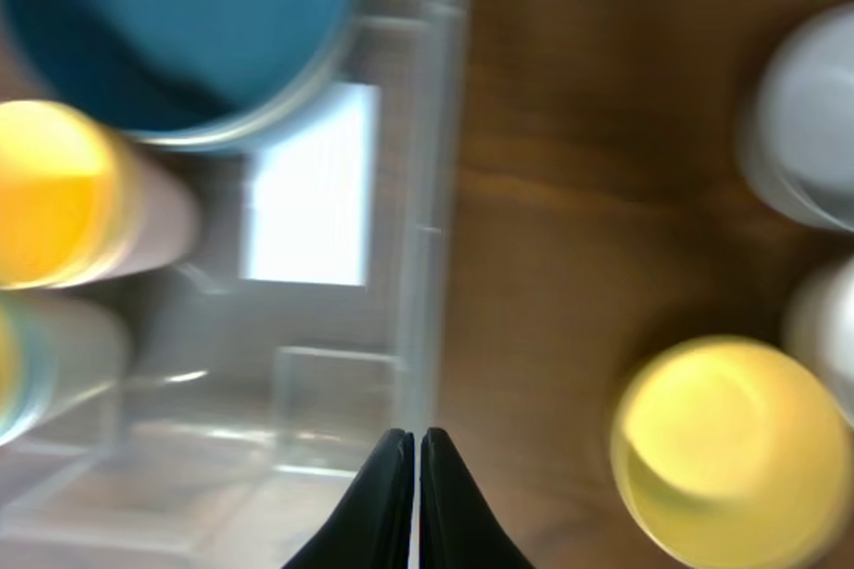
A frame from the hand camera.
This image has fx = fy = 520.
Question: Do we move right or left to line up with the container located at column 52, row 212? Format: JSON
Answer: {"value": "left"}

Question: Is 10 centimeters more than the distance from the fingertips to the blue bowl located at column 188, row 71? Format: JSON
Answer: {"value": false}

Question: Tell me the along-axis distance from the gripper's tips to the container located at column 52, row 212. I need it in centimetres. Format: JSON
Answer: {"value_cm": 15.4}

